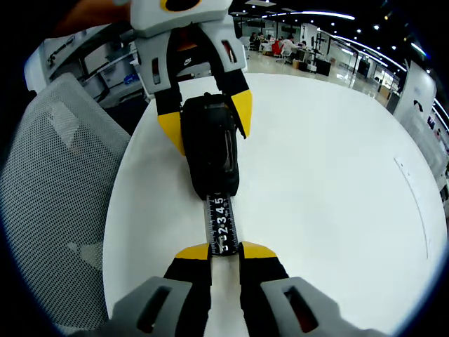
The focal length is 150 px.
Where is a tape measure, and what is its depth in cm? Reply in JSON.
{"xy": [223, 241], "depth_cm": 11.2}
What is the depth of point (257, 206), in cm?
14.6
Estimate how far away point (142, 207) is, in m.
0.149
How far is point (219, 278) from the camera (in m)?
0.106
